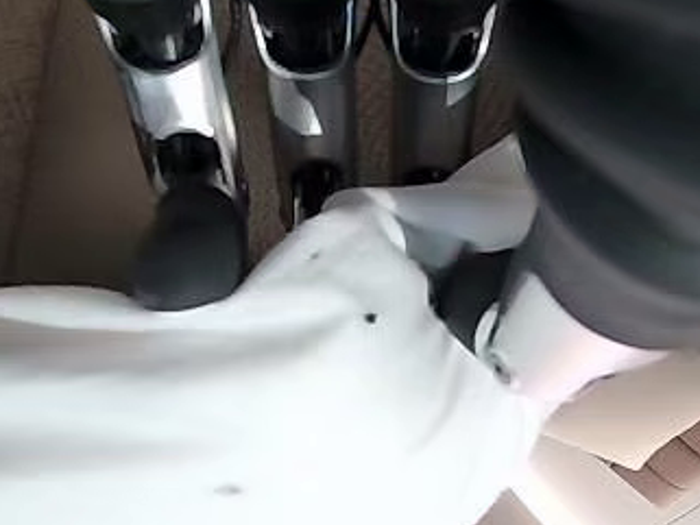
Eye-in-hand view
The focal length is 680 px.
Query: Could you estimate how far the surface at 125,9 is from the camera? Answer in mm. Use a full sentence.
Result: The surface at 125,9 lies at roughly 106 mm from the camera.
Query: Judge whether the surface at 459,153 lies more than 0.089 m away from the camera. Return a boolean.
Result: True
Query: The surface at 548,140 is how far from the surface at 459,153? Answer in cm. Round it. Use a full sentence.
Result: The direct distance between the surface at 459,153 and the surface at 548,140 works out to 7 cm.
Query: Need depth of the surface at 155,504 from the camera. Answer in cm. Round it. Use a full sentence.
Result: The camera is separated from the surface at 155,504 by 14 cm.
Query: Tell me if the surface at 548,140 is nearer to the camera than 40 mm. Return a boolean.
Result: False
